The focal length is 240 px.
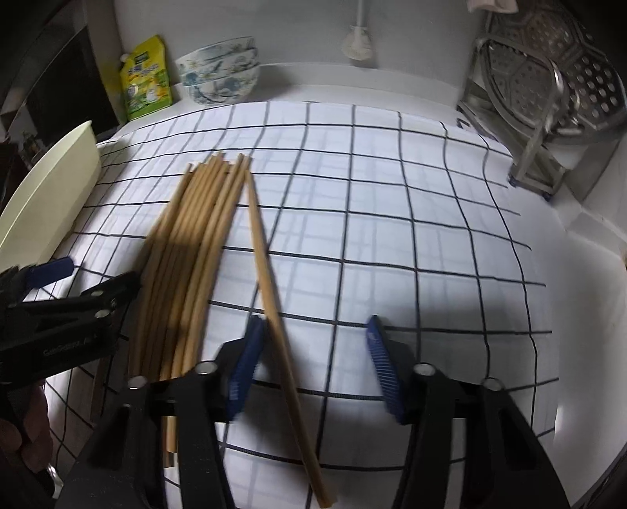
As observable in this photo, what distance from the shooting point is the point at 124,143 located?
0.251 m

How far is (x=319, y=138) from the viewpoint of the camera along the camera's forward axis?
21.5cm

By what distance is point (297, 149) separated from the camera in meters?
0.209

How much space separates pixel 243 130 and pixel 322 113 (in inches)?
3.50

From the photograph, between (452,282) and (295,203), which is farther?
(295,203)

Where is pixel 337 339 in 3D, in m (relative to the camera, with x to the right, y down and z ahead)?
(0.012, 0.038, 0.123)

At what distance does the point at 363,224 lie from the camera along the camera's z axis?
0.161 meters

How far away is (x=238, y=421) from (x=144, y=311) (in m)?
0.091

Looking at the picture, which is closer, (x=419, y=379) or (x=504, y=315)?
(x=419, y=379)

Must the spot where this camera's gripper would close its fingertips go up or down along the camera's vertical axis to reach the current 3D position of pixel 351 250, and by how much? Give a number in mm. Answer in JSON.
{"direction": "up", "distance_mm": 47}

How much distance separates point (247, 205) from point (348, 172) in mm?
87

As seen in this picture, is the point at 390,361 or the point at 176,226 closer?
the point at 390,361

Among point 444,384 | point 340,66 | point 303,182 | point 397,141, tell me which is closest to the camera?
point 444,384

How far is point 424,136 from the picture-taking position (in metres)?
0.195

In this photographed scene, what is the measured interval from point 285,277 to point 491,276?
0.141m

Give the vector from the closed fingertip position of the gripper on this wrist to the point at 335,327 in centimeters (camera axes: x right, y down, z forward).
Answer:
(1.0, -0.4, -0.3)

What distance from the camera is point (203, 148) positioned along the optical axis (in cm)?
21.9

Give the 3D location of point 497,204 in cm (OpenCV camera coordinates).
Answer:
(17.1, -5.9, 17.3)

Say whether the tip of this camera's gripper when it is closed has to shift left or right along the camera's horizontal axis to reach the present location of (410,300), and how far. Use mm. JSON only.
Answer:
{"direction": "right", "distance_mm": 55}

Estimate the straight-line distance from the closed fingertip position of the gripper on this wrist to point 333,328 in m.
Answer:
0.010

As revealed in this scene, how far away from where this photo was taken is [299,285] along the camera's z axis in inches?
5.48

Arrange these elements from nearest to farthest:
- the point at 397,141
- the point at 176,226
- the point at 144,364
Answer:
the point at 144,364, the point at 176,226, the point at 397,141

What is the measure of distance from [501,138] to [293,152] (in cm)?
28.3

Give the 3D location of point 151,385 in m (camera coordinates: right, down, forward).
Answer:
(-0.058, 0.042, 0.064)

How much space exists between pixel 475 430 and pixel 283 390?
0.089 m

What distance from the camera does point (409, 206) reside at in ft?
0.555

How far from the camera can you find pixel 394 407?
0.227 feet
